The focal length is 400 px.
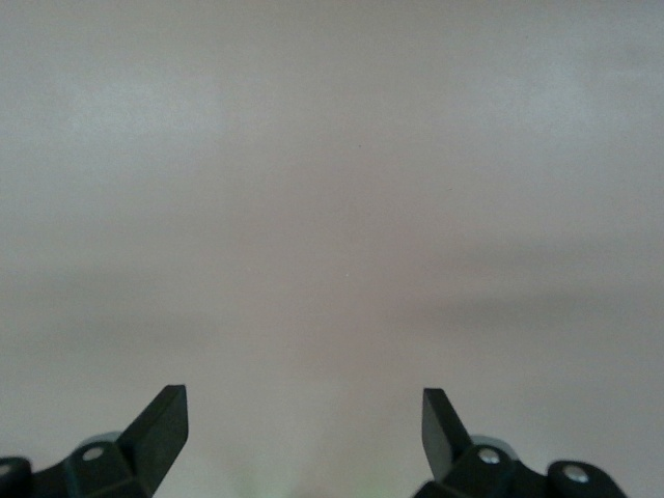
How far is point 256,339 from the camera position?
0.566 metres

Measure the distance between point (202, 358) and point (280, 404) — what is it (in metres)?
0.131

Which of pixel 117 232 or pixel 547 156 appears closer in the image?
pixel 547 156

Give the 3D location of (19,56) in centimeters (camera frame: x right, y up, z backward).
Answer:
(-38.8, 23.9, -49.0)

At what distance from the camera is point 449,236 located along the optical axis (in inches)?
20.80

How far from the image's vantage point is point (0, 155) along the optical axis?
1.693 ft

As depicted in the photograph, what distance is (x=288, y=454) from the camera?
1.989 ft

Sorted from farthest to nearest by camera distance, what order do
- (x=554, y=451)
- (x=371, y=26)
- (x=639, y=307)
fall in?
(x=554, y=451), (x=639, y=307), (x=371, y=26)

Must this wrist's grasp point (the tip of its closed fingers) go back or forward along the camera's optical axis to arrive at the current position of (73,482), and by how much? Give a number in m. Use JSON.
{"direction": "back", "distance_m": 0.068}

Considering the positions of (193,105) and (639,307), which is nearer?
(193,105)

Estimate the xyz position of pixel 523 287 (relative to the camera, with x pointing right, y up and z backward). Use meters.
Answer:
(0.256, -0.051, -0.542)

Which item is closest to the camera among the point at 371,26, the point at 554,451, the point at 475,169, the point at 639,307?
the point at 371,26

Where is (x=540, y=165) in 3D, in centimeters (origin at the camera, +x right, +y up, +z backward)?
(26.1, 10.8, -50.6)

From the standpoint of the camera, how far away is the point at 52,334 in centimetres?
57.0

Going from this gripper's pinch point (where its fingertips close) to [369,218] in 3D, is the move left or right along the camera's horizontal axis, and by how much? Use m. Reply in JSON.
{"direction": "right", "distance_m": 0.057}

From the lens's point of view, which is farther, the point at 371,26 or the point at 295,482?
the point at 295,482

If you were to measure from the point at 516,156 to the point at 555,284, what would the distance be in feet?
0.600

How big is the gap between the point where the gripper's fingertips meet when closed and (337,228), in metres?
0.376

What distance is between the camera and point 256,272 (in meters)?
0.544

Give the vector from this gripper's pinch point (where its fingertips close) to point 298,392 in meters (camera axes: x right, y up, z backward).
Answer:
(-0.042, -0.147, -0.419)

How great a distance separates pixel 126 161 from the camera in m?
0.515

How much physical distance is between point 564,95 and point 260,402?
1.892ft

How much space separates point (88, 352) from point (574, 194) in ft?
2.304

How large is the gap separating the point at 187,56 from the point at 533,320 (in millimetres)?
567

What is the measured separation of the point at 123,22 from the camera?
47.9cm

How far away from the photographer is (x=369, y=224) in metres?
0.527

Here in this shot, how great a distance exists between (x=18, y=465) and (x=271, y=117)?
1.425 ft
